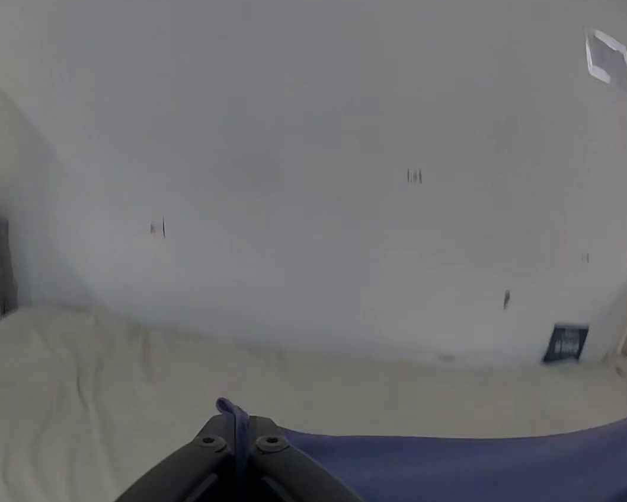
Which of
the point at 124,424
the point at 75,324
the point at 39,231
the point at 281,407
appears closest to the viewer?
the point at 124,424

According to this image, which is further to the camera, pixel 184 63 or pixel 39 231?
pixel 39 231

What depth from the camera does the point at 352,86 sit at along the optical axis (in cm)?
75.2

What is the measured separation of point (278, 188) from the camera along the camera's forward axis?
81.1cm

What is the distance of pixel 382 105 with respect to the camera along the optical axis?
76.1 centimetres

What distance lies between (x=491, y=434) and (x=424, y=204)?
53.7 cm

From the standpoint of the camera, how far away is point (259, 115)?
2.531ft

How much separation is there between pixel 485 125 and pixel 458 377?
623 millimetres

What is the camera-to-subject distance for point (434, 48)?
724mm

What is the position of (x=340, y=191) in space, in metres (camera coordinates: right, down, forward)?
(0.067, -0.143, 0.810)

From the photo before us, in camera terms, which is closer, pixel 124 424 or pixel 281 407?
pixel 124 424

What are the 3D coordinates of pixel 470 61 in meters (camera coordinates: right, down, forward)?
(0.417, -0.473, 0.727)

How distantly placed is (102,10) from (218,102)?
0.502 metres

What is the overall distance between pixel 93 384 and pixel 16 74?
106.0 cm

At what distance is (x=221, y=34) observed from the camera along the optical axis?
722 millimetres

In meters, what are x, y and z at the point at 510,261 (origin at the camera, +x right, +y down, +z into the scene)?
(0.543, 0.023, 0.840)

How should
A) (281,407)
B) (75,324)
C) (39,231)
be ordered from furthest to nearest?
1. (39,231)
2. (75,324)
3. (281,407)

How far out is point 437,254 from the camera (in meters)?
0.839

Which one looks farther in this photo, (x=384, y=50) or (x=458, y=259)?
(x=458, y=259)

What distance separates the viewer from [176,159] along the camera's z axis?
2.617 ft

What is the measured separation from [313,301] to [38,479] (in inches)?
28.43

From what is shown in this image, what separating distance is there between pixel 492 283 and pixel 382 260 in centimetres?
32.6

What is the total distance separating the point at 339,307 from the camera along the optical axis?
877mm
